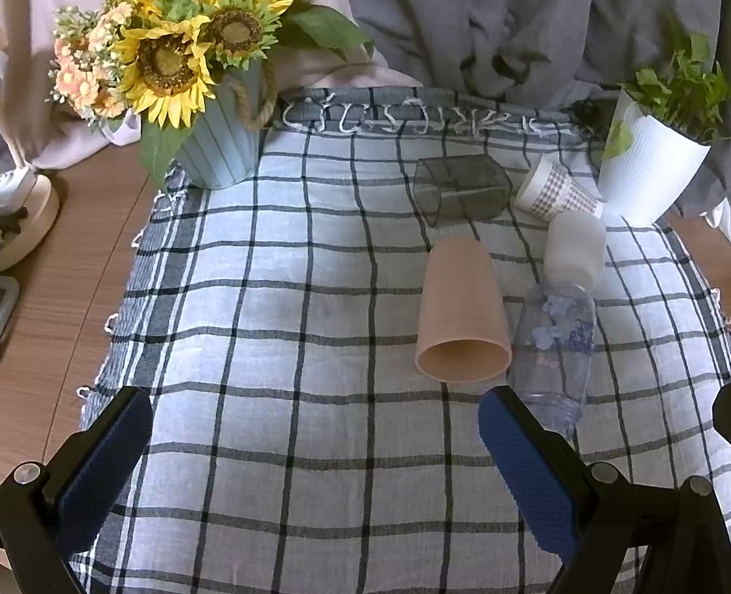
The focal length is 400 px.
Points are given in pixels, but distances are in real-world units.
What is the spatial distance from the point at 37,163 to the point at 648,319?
2.943ft

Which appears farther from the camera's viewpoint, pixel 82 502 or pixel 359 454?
pixel 359 454

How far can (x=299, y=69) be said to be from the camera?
18.46 inches

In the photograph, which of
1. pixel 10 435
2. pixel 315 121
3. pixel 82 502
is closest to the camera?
pixel 82 502

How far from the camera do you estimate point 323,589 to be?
0.741 ft

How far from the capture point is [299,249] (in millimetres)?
397

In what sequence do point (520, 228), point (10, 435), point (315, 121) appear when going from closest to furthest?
point (10, 435) → point (520, 228) → point (315, 121)

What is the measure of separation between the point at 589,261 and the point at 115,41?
45.3cm

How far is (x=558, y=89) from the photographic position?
0.470 m

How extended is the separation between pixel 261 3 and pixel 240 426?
1.146 ft

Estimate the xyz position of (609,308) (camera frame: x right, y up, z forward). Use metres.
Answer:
(0.264, -0.015, 0.372)

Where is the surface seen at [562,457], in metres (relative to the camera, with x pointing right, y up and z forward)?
(0.045, -0.036, 0.077)

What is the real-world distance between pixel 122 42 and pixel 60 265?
295 mm

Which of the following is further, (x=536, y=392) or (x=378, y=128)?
(x=378, y=128)

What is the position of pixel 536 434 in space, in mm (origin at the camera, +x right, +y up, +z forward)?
(42, -33, 86)

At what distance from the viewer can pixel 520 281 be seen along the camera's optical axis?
0.387m

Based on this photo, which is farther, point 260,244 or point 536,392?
point 260,244

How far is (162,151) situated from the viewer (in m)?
0.298

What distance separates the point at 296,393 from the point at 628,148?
1.439 feet

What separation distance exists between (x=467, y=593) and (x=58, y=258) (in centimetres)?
54.9

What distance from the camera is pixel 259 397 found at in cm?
30.8

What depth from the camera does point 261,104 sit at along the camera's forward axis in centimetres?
39.6

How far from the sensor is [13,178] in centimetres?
38.7
